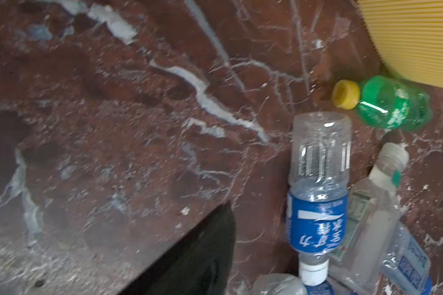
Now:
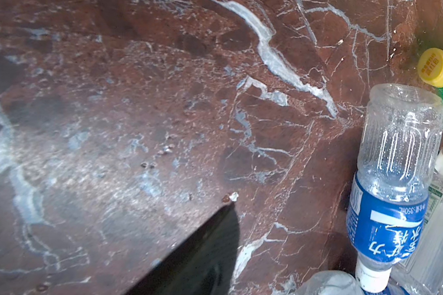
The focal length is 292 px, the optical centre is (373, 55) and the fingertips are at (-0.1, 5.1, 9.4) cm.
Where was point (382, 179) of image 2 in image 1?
[304, 184]
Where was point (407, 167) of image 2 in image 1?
[321, 171]
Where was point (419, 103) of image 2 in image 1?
[327, 121]
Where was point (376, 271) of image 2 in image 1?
[312, 266]
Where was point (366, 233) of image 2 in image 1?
[297, 231]
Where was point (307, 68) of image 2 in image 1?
[238, 107]
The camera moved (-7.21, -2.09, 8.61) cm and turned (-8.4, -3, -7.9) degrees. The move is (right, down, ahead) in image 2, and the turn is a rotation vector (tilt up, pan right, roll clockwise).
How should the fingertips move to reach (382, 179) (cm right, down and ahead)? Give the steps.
In image 1: (304, 184)
Lens distortion: small
Without the rotation = (304, 184) rotated by (8.4, 3, 7.9) degrees = (310, 126)
Shift in x = 310 - 382 = -72 px
Pixels from centre = 310 - 373 = -63 px
Depth = (focal length × move right - pixels from centre × move ahead) / shift = (292 × (-7.21) - (-63) × 8.61) / (-72) = (-2105.32 - (-542.43)) / (-72) = -1562.89 / (-72) = 21.7 cm
Right of the camera ≈ 0.7 cm
Down from the camera ≈ 8.7 cm
Offset = (right, down, depth) - fingertips = (0.7, 8.7, 21.7) - (-0.1, 5.1, 9.4) = (0.8, 3.6, 12.3) cm
Would closing now pinch that exact spot? no
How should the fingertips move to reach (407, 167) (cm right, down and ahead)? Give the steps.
In image 1: (321, 171)
Lens distortion: small
Without the rotation = (321, 171) rotated by (8.4, 3, 7.9) degrees = (327, 117)
Shift in x = 327 - 407 = -80 px
Pixels from centre = 327 - 373 = -46 px
Depth = (focal length × move right - pixels from centre × move ahead) / shift = (292 × (-7.21) - (-46) × 8.61) / (-80) = (-2105.32 - (-396.06)) / (-80) = -1709.26 / (-80) = 21.4 cm
Right of the camera ≈ 2.5 cm
Down from the camera ≈ 7.7 cm
Offset = (right, down, depth) - fingertips = (2.5, 7.7, 21.4) - (-0.1, 5.1, 9.4) = (2.6, 2.6, 12.0) cm
Would closing now pinch that exact spot? no
